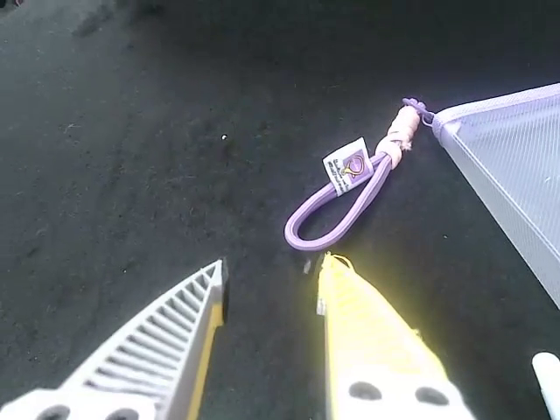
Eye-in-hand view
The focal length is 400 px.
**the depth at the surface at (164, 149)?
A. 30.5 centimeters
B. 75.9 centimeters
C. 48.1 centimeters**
A

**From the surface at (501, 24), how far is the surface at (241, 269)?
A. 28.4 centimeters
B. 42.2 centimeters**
A

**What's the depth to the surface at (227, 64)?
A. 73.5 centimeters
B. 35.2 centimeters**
B

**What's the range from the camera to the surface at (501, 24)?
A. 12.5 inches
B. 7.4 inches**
A

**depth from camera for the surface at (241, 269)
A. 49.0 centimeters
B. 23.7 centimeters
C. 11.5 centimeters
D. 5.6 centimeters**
B

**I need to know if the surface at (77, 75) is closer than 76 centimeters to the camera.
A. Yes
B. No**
A

